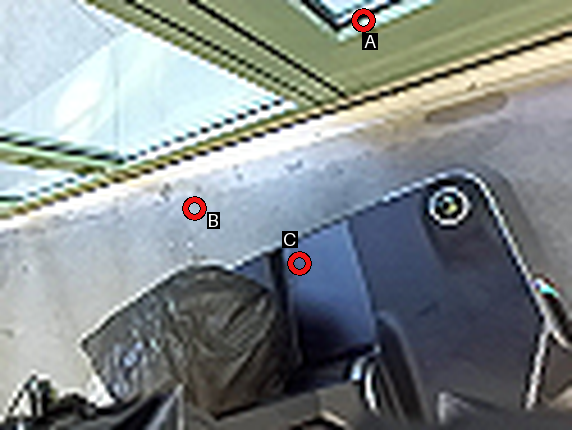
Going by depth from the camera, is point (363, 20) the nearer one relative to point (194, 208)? Yes
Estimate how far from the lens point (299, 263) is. 84.9 centimeters
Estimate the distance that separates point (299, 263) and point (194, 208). 62.7 centimeters
